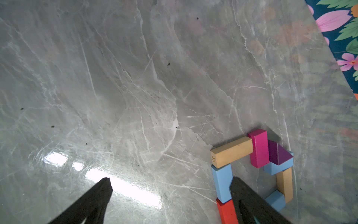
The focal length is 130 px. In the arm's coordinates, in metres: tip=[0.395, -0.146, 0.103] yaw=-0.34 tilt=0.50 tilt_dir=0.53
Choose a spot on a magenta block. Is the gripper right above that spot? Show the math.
Magenta block: at (259, 148)
Spot straight below the gripper: (153, 145)
Error right in the picture: about 0.184 m
Error up in the picture: about -0.022 m
Picture right, in the arm's axes = (cos(yaw), sin(yaw)) = (cos(-0.34), sin(-0.34)) = (0.943, -0.333)
Picture up, in the arm's axes = (-sin(yaw), cos(yaw)) = (0.333, 0.943)
Move = error right * picture right + error up * picture up = 0.184 * (0.943, -0.333) + (-0.022) * (0.333, 0.943) = (0.166, -0.082) m
New position = tip + move = (0.395, -0.146) + (0.166, -0.082) = (0.561, -0.228) m
Distance to move = sqrt(0.166^2 + (-0.082)^2) = 0.185 m
Lined up (within 0.02 m)? 0.185 >= 0.02, so no
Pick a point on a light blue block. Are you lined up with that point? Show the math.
Light blue block: at (222, 183)
Spot straight below the gripper: (153, 145)
Error right in the picture: about 0.109 m
Error up in the picture: about -0.069 m
Picture right, in the arm's axes = (cos(yaw), sin(yaw)) = (cos(-0.34), sin(-0.34)) = (0.943, -0.333)
Picture up, in the arm's axes = (-sin(yaw), cos(yaw)) = (0.333, 0.943)
Move = error right * picture right + error up * picture up = 0.109 * (0.943, -0.333) + (-0.069) * (0.333, 0.943) = (0.080, -0.101) m
New position = tip + move = (0.395, -0.146) + (0.080, -0.101) = (0.475, -0.247) m
Distance to move = sqrt(0.080^2 + (-0.101)^2) = 0.129 m
Lined up (within 0.02 m)? 0.129 >= 0.02, so no
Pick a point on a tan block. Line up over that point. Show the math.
Tan block: at (231, 153)
Spot straight below the gripper: (153, 145)
Error right in the picture: about 0.125 m
Error up in the picture: about -0.023 m
Picture right, in the arm's axes = (cos(yaw), sin(yaw)) = (cos(-0.34), sin(-0.34)) = (0.943, -0.333)
Picture up, in the arm's axes = (-sin(yaw), cos(yaw)) = (0.333, 0.943)
Move = error right * picture right + error up * picture up = 0.125 * (0.943, -0.333) + (-0.023) * (0.333, 0.943) = (0.110, -0.063) m
New position = tip + move = (0.395, -0.146) + (0.110, -0.063) = (0.505, -0.209) m
Distance to move = sqrt(0.110^2 + (-0.063)^2) = 0.127 m
Lined up to begin with (within 0.02 m)? 0.127 >= 0.02, so no
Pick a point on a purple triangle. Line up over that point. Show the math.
Purple triangle: at (279, 155)
Spot straight below the gripper: (153, 145)
Error right in the picture: about 0.215 m
Error up in the picture: about -0.031 m
Picture right, in the arm's axes = (cos(yaw), sin(yaw)) = (cos(-0.34), sin(-0.34)) = (0.943, -0.333)
Picture up, in the arm's axes = (-sin(yaw), cos(yaw)) = (0.333, 0.943)
Move = error right * picture right + error up * picture up = 0.215 * (0.943, -0.333) + (-0.031) * (0.333, 0.943) = (0.192, -0.101) m
New position = tip + move = (0.395, -0.146) + (0.192, -0.101) = (0.587, -0.247) m
Distance to move = sqrt(0.192^2 + (-0.101)^2) = 0.217 m
Lined up to begin with (within 0.02 m)? 0.217 >= 0.02, so no
